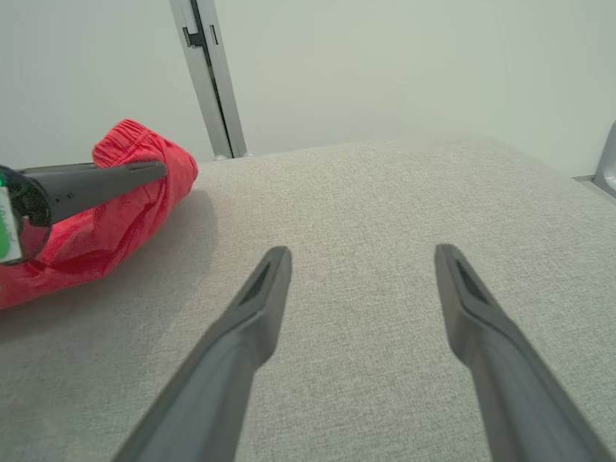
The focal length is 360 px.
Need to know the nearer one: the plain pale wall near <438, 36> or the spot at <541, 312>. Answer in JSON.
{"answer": "spot at <541, 312>"}

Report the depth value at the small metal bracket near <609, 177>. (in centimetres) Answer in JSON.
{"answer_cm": 92.2}

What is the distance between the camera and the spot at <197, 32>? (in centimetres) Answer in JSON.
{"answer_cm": 72.9}

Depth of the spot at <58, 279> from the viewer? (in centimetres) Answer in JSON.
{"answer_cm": 26.7}

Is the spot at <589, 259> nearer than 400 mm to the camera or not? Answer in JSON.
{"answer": true}

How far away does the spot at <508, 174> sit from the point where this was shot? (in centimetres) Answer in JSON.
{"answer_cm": 39.9}

